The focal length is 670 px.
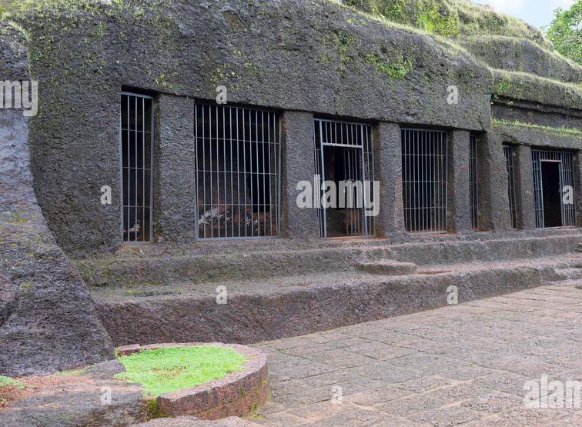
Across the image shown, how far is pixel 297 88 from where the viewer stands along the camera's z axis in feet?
30.8

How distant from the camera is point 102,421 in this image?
4.11 metres

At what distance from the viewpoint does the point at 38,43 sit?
7.31 meters

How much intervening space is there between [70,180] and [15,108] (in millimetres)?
1391

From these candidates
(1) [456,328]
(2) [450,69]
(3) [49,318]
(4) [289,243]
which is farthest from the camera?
(2) [450,69]

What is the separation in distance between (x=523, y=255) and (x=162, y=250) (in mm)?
7149

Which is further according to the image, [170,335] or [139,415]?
[170,335]

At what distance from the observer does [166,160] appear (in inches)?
320

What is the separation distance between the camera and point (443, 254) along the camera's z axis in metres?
10.8

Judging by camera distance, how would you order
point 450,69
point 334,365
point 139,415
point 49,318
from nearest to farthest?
point 139,415, point 49,318, point 334,365, point 450,69

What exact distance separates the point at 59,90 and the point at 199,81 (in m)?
1.72

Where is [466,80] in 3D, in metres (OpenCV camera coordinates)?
(3.13, -2.38, 11.83)

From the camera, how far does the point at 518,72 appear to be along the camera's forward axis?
1355 cm

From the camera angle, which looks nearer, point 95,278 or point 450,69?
point 95,278

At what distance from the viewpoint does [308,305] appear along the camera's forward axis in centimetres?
794

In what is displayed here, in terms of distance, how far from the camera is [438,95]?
11308mm

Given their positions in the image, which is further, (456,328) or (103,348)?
(456,328)

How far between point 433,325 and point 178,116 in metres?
4.02

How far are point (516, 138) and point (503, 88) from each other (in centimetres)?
102

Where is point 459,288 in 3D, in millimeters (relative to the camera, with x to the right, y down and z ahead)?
(2496, 1102, 9712)

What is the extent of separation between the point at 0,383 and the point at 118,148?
3707 millimetres

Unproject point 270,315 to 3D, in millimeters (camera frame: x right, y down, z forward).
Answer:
(-227, 1165, 7616)

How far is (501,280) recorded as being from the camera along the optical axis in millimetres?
10360
